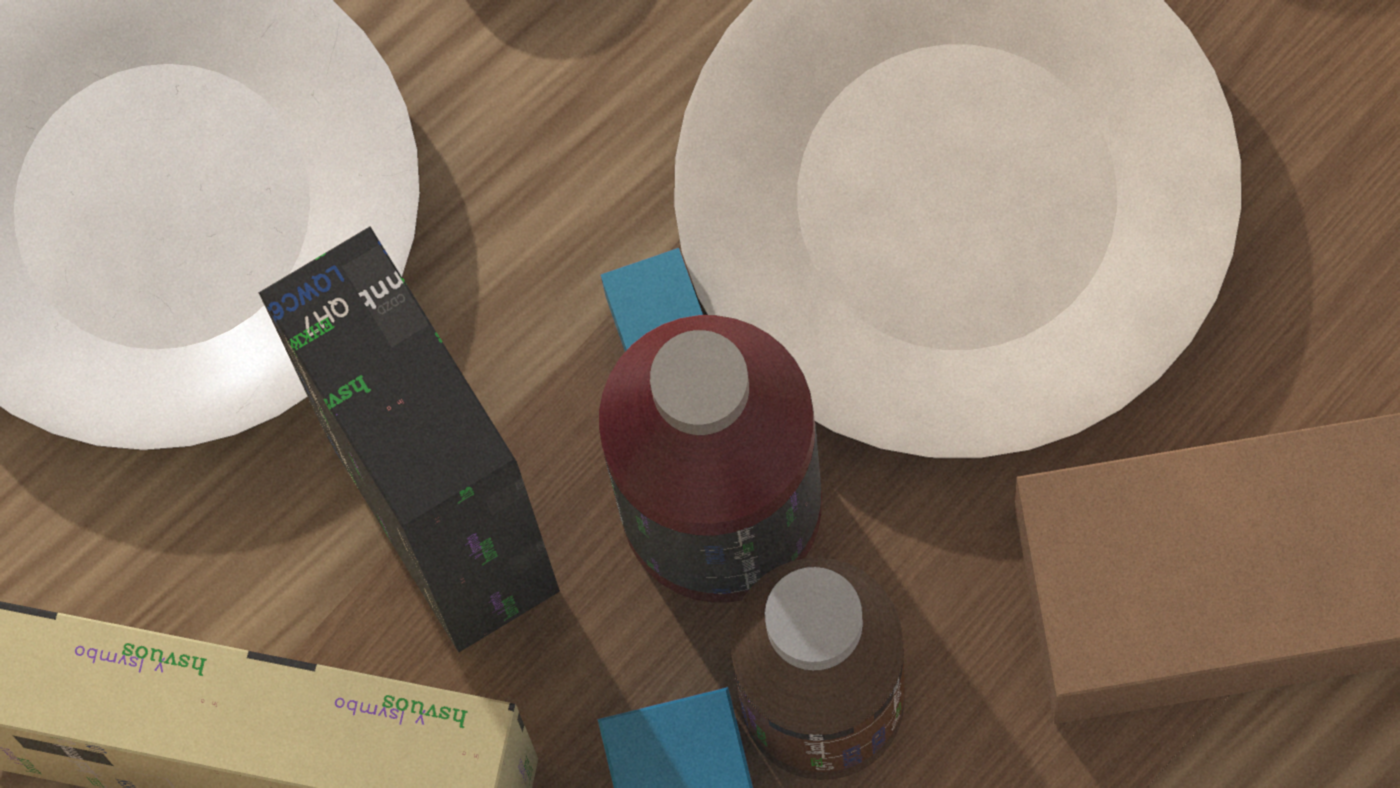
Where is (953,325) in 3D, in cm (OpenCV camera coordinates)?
(8.6, -2.3, 172.9)

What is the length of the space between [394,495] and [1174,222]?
12.98 inches

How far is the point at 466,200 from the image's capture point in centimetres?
175.4

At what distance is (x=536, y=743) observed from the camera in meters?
1.703

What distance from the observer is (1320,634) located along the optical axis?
1.652 m

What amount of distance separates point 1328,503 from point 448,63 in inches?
13.63

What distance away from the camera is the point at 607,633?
67.38 inches

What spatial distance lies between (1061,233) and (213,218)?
29.2 cm

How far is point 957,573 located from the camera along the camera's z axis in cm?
171.1

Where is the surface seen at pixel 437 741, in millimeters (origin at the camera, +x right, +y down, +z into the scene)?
(-83, 110, 1606)

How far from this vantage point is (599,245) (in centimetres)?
174.8

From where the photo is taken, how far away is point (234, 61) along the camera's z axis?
1.764m

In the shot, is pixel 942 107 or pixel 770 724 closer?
pixel 770 724

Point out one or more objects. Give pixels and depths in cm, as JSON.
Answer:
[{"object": "bottle", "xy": [712, 455], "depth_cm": 157.9}, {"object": "box", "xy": [413, 437], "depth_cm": 154.0}]

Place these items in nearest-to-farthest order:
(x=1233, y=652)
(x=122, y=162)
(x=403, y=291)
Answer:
(x=403, y=291) → (x=1233, y=652) → (x=122, y=162)

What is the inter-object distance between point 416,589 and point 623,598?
0.231 ft

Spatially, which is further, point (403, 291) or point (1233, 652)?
point (1233, 652)

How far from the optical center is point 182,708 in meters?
1.613
